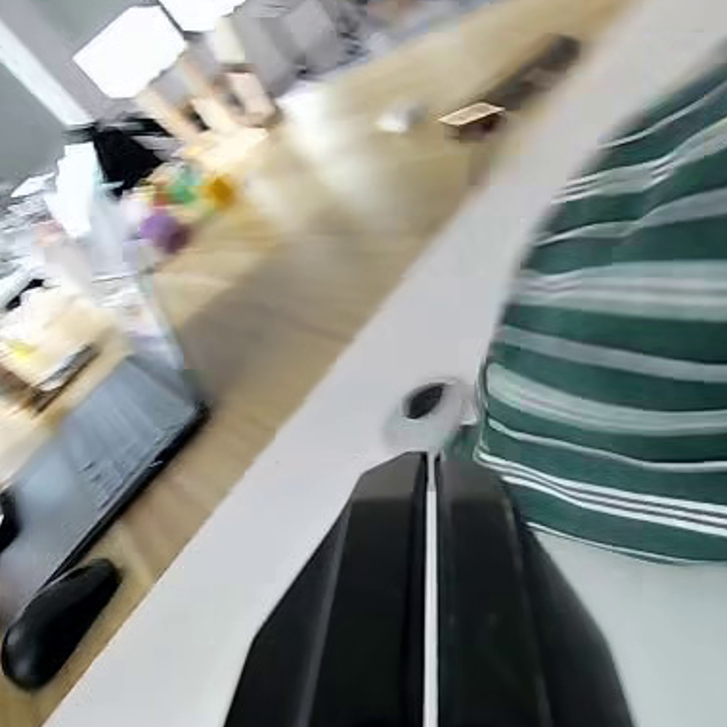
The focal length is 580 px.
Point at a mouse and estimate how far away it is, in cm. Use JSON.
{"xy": [56, 620], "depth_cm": 40.9}
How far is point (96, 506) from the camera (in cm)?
51.7
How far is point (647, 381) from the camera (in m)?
0.154
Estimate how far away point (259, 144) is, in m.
1.136
